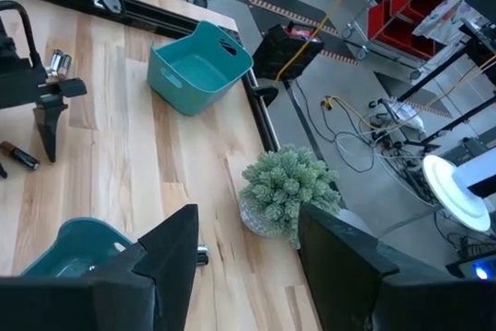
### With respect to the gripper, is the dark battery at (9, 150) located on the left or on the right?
Left.

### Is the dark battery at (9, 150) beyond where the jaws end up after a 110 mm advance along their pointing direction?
Yes.

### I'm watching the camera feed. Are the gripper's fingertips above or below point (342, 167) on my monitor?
Below.

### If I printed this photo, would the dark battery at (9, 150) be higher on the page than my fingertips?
Yes.

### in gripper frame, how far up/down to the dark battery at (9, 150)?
55 mm down.

